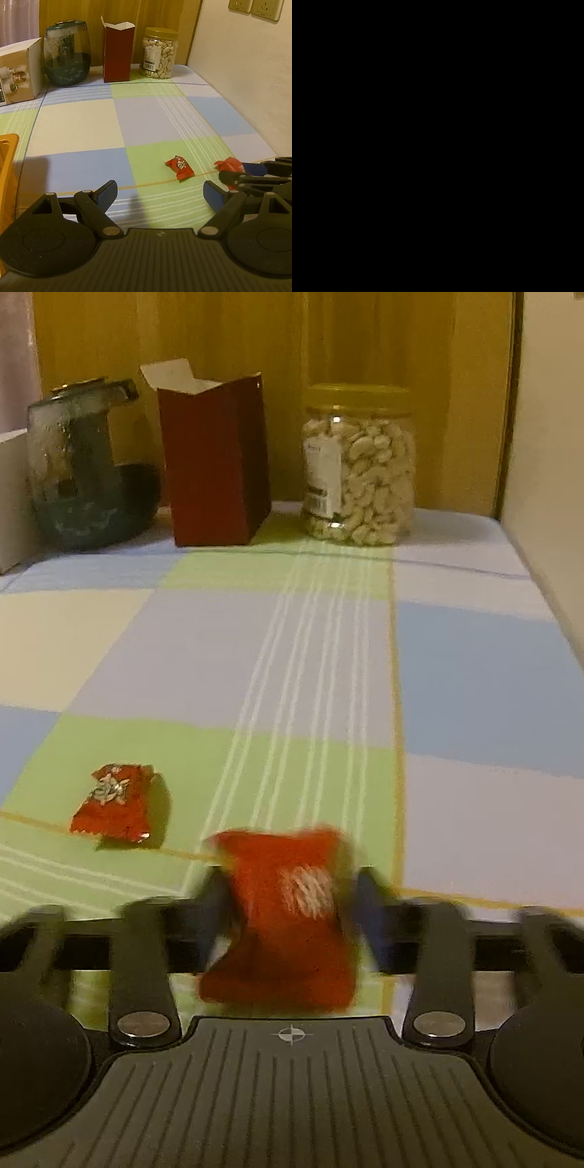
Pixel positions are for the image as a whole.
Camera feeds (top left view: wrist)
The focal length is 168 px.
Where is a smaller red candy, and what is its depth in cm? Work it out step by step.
Pixel: (179, 167)
Endpoints: (172, 158), (188, 178)
Span in the image = √((188 − 172)² + (178 − 158)²) = 26 px
True span ≈ 3.6 cm
Distance = focal length × true span / span in the image = 168 × 3.6 / 26 = 23.3 cm
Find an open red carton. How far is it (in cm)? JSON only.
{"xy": [118, 51], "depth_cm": 34.5}
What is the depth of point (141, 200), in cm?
19.6
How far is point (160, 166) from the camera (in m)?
0.239
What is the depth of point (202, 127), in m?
0.321
